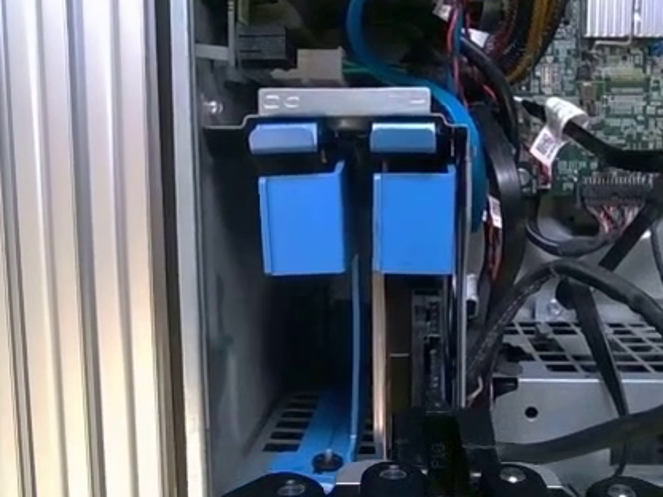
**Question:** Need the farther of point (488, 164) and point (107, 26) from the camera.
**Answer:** Point (107, 26).

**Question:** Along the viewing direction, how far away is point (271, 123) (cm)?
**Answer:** 16.3 cm.

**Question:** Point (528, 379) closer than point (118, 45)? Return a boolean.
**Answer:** True

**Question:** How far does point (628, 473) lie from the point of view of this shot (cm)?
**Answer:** 20.9 cm.

